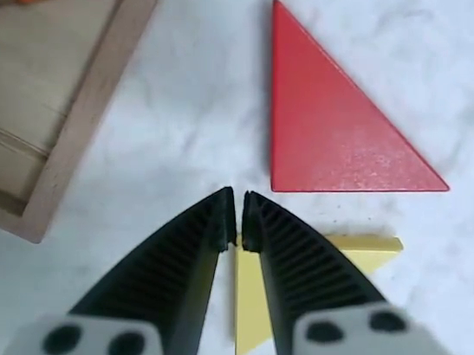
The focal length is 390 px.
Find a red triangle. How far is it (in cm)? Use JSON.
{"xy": [334, 141], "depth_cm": 13.8}
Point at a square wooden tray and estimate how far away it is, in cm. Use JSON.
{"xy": [46, 91], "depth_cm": 13.8}
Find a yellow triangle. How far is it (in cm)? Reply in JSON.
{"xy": [368, 253], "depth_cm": 15.8}
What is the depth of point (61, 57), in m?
0.13
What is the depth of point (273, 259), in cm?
10.1
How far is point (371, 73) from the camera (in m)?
0.14
